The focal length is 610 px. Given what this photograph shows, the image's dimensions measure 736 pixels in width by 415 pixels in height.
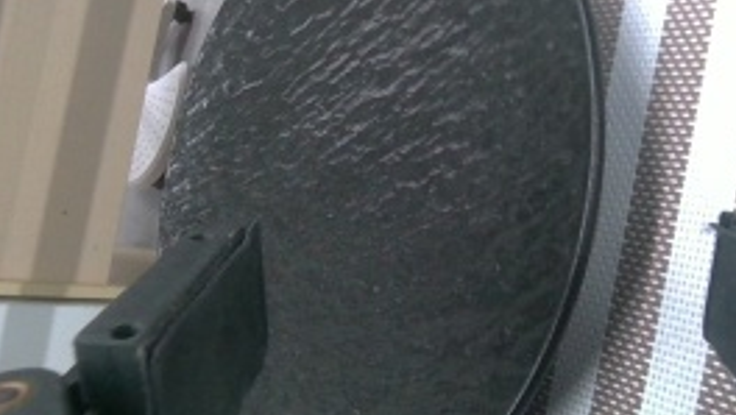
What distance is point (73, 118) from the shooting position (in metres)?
1.202

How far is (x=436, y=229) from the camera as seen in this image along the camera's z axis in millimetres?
167

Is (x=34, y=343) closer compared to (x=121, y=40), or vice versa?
(x=34, y=343)

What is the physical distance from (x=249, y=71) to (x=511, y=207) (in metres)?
0.144

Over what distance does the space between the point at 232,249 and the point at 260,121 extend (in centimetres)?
15.7

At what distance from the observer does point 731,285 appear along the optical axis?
0.281 ft

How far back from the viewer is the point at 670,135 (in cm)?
12.8

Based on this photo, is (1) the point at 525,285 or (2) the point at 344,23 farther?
(2) the point at 344,23

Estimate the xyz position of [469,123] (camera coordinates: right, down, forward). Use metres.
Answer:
(0.028, -0.022, 0.161)

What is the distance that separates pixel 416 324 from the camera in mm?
165

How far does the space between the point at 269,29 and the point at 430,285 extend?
0.130 m

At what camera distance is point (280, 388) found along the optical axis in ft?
0.664

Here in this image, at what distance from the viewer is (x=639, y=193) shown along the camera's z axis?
5.19 inches

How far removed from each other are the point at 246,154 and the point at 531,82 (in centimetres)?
13.7

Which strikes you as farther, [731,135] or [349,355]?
[349,355]

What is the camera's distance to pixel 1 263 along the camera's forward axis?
114.4 cm

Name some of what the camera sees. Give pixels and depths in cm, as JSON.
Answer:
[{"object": "plate", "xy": [391, 201], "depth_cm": 18.3}]

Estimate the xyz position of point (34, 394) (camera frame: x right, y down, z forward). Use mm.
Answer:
(-35, 20, 67)
